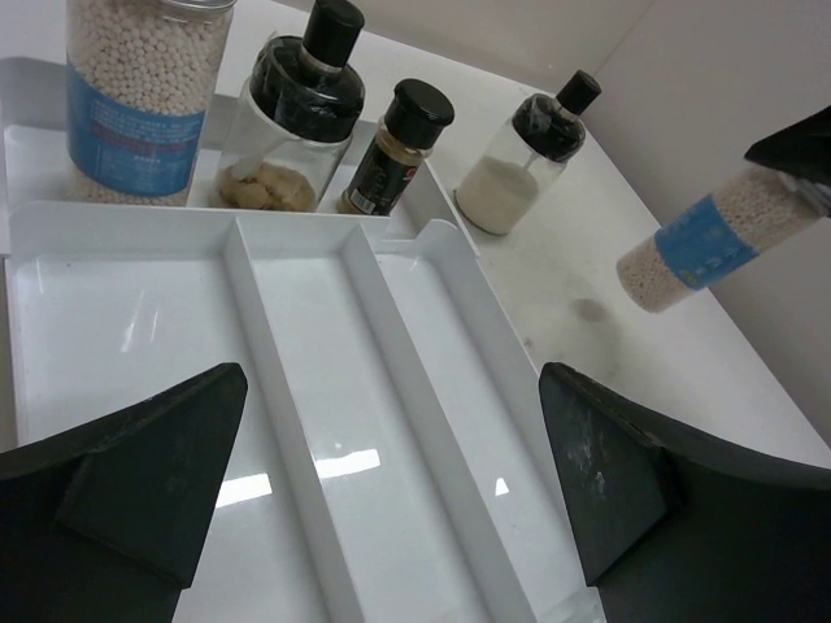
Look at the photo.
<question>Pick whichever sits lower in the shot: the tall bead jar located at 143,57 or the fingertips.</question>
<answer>In the shot, the fingertips appear lower than the tall bead jar located at 143,57.</answer>
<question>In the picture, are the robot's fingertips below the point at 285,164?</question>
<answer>Yes.</answer>
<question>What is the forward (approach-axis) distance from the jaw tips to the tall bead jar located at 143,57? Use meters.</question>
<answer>Approximately 0.121 meters.</answer>
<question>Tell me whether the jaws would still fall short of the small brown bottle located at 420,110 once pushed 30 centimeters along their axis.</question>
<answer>no</answer>
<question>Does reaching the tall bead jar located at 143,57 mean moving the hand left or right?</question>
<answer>Going by the photo, left.</answer>
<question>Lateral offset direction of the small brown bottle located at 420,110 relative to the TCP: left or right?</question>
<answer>From what I can see, right.</answer>
